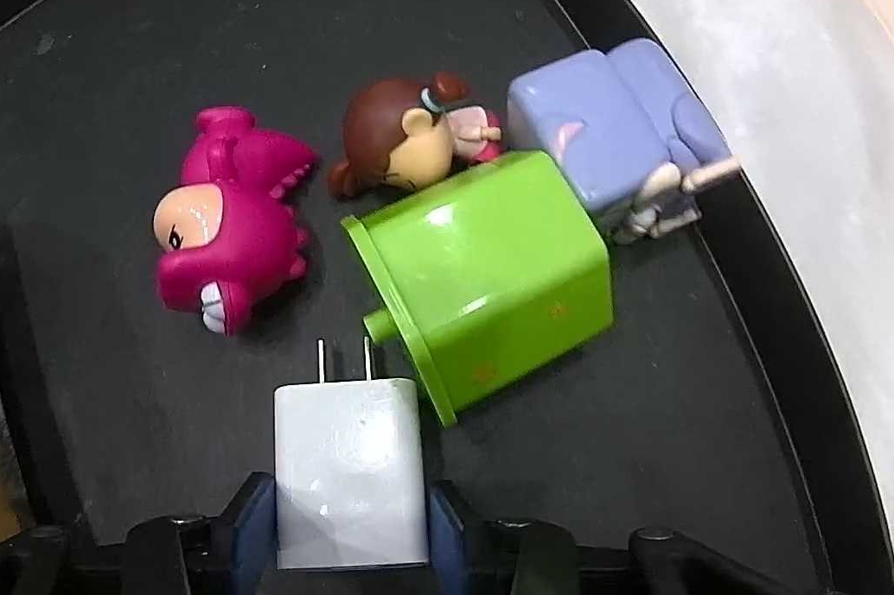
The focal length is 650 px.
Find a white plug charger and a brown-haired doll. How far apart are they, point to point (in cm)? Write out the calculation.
White plug charger: at (348, 467), depth ≈ 13.4 cm
Brown-haired doll: at (404, 147), depth ≈ 16.0 cm
Difference across the image ≈ 7.7 cm
Depth difference = 16.0 - 13.4 = 2.6 cm
Distance = √(difference across the image² + depth difference²) = √(7.7² + 2.6²) = 8.1 cm
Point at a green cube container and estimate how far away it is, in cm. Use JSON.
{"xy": [485, 277], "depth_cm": 13.2}
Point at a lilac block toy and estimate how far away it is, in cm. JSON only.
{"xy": [607, 130], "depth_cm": 13.7}
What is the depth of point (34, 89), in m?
0.23
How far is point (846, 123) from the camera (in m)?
0.16
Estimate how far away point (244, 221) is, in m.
0.16
